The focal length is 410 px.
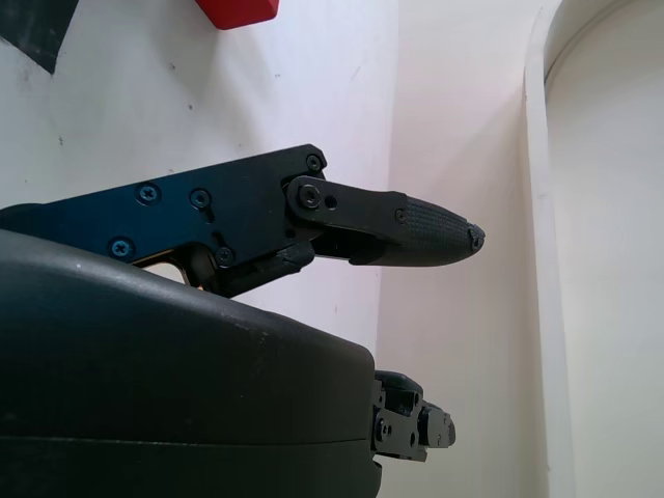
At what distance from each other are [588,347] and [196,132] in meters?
0.73

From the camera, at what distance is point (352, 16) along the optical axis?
23.25 inches

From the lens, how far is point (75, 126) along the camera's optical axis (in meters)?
0.19

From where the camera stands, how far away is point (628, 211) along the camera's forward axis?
28.72 inches

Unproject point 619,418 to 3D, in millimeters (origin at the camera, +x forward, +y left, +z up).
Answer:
(666, -460, -278)

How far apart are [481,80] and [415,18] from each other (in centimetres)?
22.0

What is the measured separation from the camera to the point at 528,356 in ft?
2.41

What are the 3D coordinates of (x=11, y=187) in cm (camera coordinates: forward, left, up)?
(16.6, 13.5, 2.6)

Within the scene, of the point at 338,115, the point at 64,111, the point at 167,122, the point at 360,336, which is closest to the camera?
the point at 64,111

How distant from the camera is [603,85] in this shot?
0.80 m

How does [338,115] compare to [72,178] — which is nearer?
[72,178]

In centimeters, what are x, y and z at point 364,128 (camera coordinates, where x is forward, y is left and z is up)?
(64.9, -3.8, 19.4)

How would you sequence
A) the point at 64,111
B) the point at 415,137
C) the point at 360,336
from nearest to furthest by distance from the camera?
the point at 64,111, the point at 360,336, the point at 415,137

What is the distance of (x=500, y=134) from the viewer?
2.710 feet

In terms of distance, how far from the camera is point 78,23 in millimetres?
194

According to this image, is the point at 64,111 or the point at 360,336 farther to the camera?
the point at 360,336

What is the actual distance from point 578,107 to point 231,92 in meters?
0.77

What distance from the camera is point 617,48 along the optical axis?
2.618 feet

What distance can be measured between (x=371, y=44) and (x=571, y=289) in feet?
1.86

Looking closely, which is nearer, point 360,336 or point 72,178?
point 72,178

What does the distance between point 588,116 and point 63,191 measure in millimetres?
901

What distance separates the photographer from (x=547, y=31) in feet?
2.40

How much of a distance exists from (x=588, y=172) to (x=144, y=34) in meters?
0.80
